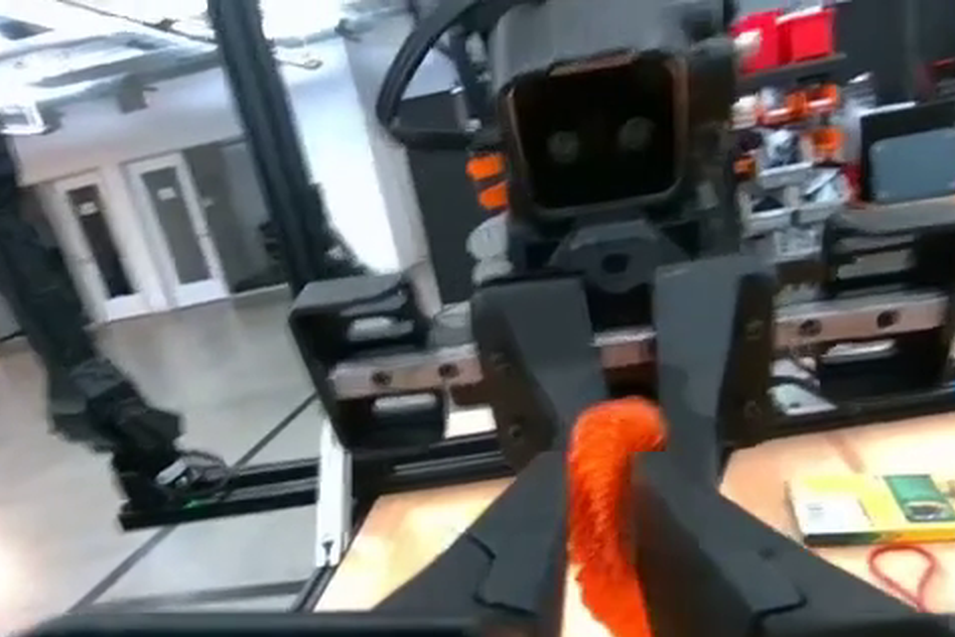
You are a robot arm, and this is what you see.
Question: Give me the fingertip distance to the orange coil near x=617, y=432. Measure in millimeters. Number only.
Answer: 9

